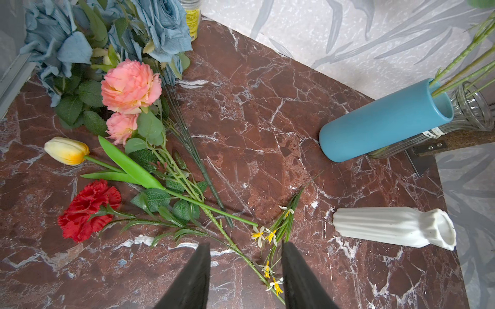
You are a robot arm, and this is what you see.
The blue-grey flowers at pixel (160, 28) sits 0.254 metres from the gripper's fingertips.
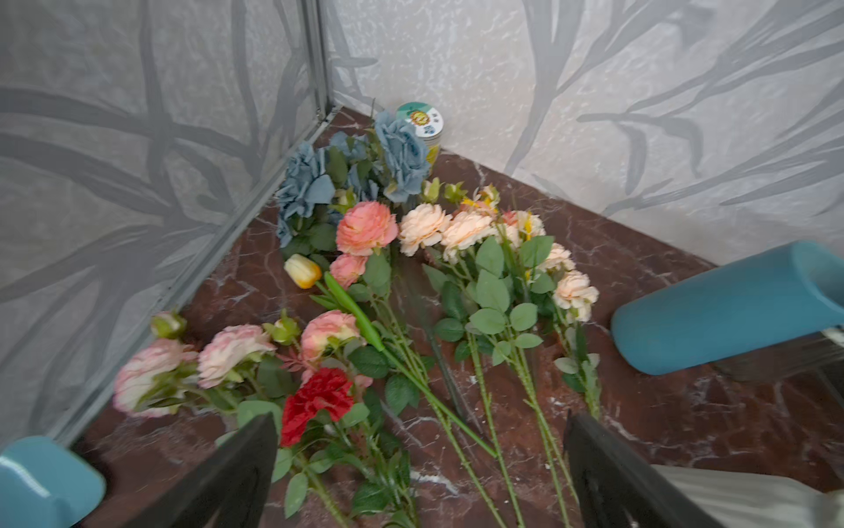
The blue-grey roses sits 0.335 metres from the gripper's fingertips.
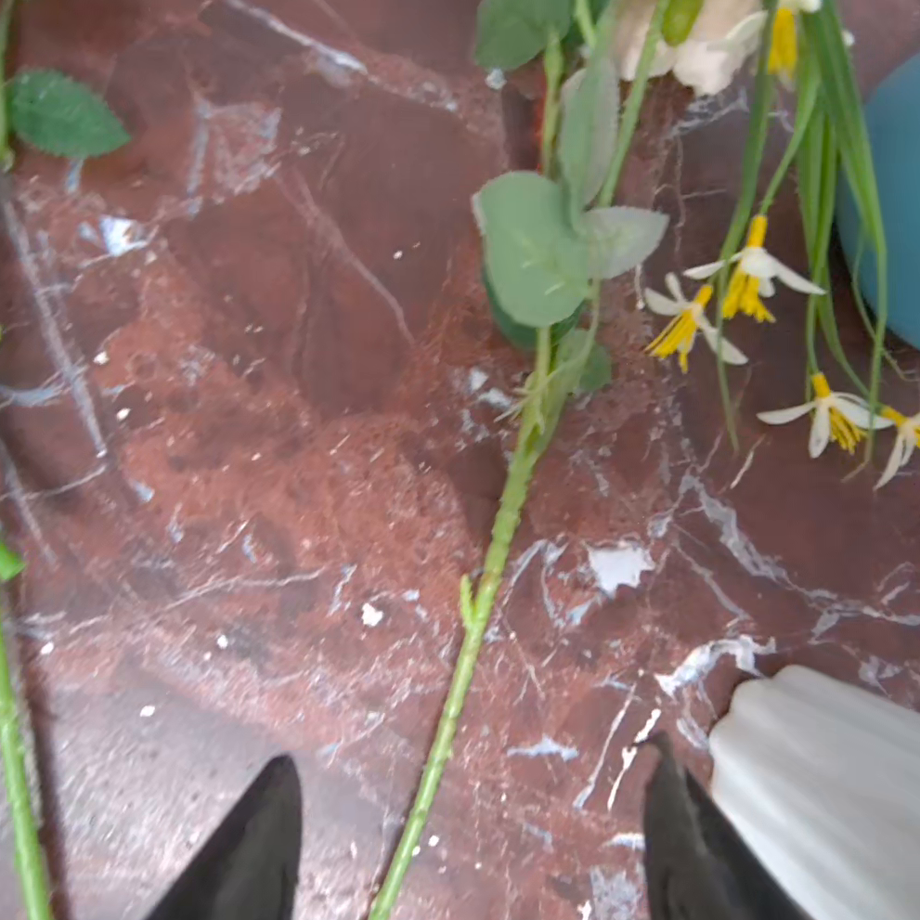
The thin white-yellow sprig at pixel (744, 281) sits 0.136 metres from the gripper's fingertips.
